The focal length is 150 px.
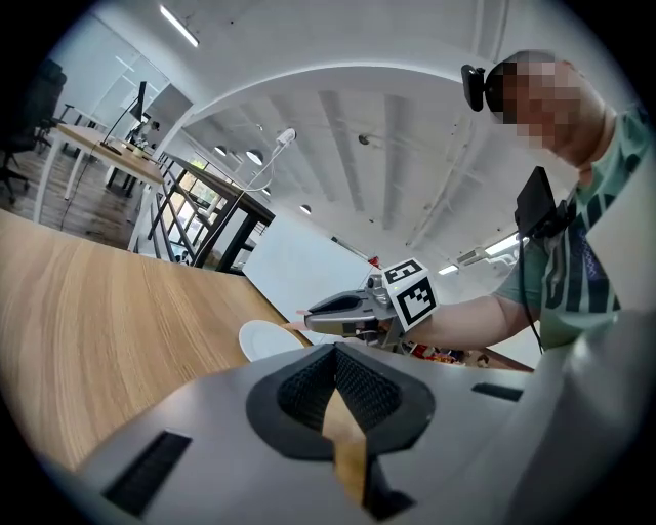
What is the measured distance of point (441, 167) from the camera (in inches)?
87.92

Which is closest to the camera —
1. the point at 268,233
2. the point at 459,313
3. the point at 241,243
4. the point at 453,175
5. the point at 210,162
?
the point at 459,313

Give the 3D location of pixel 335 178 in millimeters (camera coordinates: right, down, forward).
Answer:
(171, -2978, 5008)

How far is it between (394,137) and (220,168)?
7500 mm

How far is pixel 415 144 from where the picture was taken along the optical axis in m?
2.208

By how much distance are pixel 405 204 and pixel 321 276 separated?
4.561 meters

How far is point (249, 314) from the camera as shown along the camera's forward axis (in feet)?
1.117

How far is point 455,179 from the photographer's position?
6.851ft

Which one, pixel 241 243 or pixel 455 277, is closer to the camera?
pixel 241 243

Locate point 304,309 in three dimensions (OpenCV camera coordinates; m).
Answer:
(-0.066, 0.116, 0.384)

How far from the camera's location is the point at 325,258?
401 mm

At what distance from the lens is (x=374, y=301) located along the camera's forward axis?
0.231m

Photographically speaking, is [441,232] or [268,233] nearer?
[268,233]

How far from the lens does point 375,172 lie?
367.4 centimetres

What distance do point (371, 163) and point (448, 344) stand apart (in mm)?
4298

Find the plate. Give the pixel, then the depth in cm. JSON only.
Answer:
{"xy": [264, 337], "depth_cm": 28.9}

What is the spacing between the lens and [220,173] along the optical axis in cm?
582.2

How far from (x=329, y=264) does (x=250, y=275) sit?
0.270 meters
